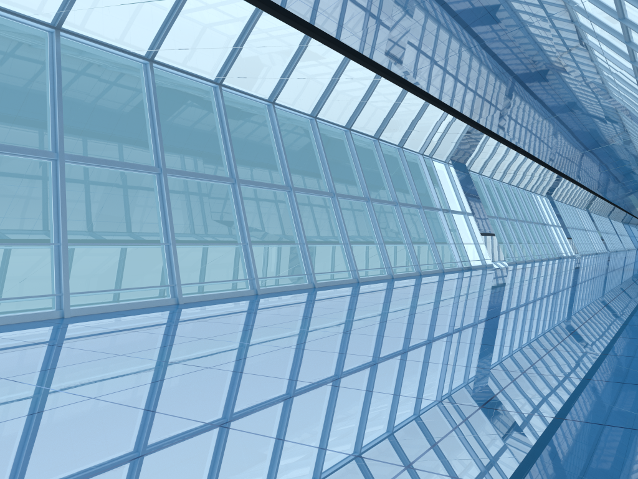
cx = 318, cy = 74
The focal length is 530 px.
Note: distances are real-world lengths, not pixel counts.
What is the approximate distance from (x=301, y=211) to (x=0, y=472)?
40329 millimetres

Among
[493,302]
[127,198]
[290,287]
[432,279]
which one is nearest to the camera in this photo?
[493,302]

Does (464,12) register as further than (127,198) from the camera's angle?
No

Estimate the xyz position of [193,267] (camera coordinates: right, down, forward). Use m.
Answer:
(-11.13, 17.03, 46.77)

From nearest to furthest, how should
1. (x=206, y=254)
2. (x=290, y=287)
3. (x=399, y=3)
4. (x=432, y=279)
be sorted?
(x=399, y=3) → (x=290, y=287) → (x=432, y=279) → (x=206, y=254)

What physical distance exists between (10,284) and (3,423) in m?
60.3

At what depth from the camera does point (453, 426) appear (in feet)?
8.36

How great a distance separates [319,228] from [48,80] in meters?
36.4

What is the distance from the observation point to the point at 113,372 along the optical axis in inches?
150

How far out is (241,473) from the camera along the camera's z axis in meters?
2.04

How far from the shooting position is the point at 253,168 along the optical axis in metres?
46.4

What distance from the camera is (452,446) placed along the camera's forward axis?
2.30 metres

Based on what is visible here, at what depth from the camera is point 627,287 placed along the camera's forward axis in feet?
35.1

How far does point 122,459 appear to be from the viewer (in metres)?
2.19

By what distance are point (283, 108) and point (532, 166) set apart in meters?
11.0

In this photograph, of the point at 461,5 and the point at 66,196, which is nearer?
the point at 461,5

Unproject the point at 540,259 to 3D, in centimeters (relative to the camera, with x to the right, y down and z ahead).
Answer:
(1292, 1074, 3078)

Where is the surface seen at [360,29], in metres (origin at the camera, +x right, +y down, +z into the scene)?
(0.56, -0.62, 7.12)

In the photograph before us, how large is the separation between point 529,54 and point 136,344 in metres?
7.30

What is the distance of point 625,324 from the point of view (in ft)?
18.7

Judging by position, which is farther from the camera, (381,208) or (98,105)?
(98,105)

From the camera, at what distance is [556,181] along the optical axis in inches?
981

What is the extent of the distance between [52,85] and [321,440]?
305 inches
